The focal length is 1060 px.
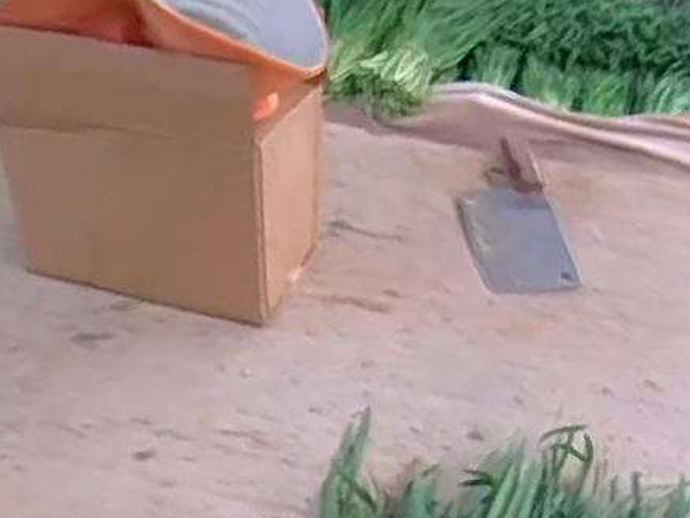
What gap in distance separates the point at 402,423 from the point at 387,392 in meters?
0.04

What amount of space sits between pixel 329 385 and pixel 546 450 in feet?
0.62

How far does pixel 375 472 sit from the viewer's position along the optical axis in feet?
2.32

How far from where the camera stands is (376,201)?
1.02 m

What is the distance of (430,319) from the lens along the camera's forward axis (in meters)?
0.87

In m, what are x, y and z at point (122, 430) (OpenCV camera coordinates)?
(-0.155, 0.121, 0.752)

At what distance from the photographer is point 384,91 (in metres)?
1.64

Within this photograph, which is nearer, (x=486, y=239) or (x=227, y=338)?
(x=227, y=338)

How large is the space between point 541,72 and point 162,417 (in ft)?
3.63

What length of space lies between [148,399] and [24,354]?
10.7 centimetres

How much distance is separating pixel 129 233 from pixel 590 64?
1.08 meters

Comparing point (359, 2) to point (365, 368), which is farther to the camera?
point (359, 2)

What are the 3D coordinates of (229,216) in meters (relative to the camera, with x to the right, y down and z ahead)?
(-0.086, -0.032, 0.810)

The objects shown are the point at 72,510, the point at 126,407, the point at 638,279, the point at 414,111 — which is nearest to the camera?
the point at 72,510

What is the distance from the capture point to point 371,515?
2.159 feet

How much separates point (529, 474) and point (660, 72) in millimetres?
1192

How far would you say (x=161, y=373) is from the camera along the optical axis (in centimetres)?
80.6

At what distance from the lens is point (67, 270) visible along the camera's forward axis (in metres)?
0.88

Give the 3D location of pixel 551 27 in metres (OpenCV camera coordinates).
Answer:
(0.343, -0.385, 1.760)

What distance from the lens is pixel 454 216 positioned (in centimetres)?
100.9

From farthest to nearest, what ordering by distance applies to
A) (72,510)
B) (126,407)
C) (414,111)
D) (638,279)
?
(414,111), (638,279), (126,407), (72,510)

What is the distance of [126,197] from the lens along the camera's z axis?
83.2 centimetres

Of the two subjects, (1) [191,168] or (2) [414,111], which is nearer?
(1) [191,168]
